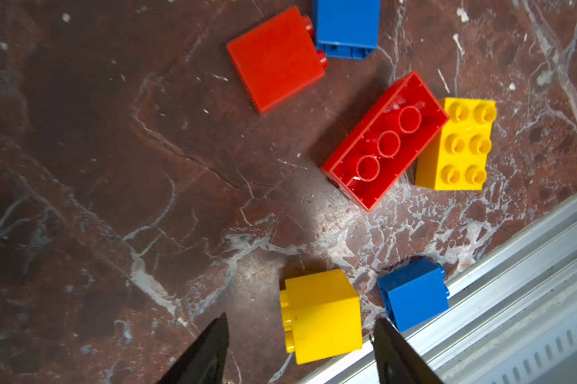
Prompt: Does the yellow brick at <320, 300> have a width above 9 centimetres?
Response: no

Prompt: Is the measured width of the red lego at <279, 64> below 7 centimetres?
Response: yes

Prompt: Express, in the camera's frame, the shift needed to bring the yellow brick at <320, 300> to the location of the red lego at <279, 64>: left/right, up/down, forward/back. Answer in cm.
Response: 2.1 left, 11.4 up, 1.4 back

